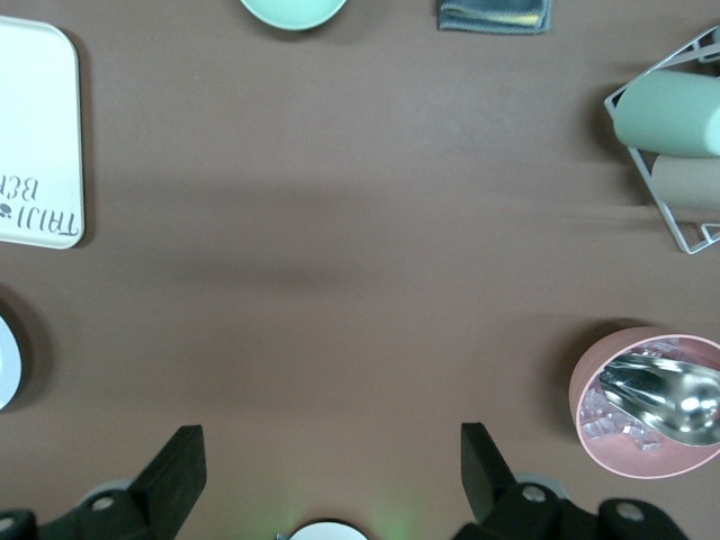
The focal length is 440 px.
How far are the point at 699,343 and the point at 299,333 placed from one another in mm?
488

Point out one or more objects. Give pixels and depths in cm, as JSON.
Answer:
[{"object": "pink bowl", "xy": [621, 452], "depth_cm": 56.3}]

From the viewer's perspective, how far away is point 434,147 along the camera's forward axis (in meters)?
0.524

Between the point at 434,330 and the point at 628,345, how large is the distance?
8.93 inches

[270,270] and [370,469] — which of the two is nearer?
[270,270]

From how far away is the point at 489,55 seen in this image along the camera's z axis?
49.3 cm

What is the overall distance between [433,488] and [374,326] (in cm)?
28.2

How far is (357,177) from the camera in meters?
0.536

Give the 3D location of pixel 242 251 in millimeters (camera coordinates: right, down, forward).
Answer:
(-157, -27, 567)

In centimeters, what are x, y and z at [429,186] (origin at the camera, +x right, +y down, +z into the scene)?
(8.2, -10.5, 53.7)

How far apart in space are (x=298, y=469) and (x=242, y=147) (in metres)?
0.473

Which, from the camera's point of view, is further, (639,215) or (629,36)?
(639,215)

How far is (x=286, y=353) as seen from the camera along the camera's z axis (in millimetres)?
605

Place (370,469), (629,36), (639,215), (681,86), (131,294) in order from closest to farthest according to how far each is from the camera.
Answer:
(681,86)
(629,36)
(639,215)
(131,294)
(370,469)

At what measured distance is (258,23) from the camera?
49.2cm

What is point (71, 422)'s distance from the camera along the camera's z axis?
64.9cm

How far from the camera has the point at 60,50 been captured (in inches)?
19.75

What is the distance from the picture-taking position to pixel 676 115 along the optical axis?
39.1 centimetres
